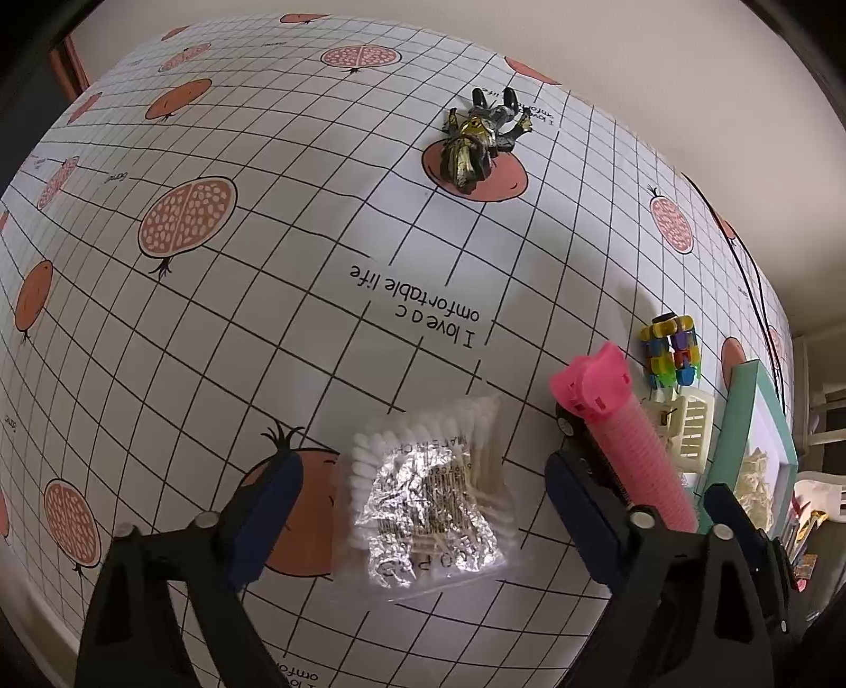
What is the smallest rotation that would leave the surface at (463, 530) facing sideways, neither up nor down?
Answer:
84°
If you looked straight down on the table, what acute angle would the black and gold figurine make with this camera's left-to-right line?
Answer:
66°
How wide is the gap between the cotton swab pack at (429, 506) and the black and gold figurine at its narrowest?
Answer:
11 centimeters
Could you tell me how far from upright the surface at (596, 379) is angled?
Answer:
79°
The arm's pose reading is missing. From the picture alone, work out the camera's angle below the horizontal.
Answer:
73°
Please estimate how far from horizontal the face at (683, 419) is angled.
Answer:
10°
